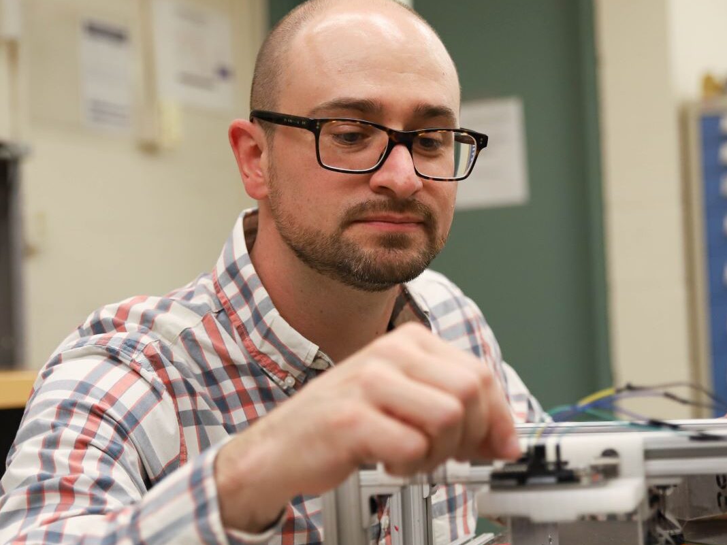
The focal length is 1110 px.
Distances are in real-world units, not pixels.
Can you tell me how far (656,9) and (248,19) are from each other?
1275 millimetres

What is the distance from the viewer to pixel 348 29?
1147 mm

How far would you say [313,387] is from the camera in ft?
2.32

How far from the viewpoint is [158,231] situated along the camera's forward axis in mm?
3106

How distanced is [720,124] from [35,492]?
8.15 feet

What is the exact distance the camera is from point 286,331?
1.13 meters

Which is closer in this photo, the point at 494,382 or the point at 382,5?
the point at 494,382

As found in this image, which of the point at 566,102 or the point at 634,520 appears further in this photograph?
the point at 566,102

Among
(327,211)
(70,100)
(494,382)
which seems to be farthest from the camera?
(70,100)

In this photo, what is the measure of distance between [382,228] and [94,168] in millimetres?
1894

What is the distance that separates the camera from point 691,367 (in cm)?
297

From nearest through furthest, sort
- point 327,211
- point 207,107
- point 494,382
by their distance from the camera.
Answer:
point 494,382 → point 327,211 → point 207,107

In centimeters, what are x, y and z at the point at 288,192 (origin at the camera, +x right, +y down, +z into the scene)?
(-8, -8, 117)

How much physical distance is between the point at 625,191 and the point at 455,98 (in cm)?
203

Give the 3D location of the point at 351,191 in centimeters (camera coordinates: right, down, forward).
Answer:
(-1, -8, 111)

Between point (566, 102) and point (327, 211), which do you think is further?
point (566, 102)

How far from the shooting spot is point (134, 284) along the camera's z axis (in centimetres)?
298

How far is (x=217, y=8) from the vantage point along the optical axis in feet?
11.3

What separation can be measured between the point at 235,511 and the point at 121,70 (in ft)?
7.94

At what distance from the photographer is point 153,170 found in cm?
308

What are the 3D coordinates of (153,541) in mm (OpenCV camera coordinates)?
(-138, 177, 723)

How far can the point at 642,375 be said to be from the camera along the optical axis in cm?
306

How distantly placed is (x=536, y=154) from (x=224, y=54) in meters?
1.00
